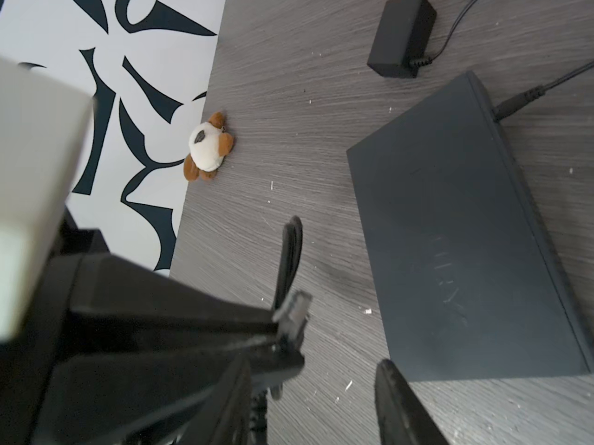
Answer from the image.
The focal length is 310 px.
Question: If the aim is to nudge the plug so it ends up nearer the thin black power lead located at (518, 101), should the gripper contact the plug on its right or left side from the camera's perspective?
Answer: left

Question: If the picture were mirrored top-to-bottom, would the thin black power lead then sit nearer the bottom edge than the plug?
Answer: no

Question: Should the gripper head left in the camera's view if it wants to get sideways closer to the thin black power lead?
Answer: no

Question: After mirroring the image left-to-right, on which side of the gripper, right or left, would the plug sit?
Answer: left

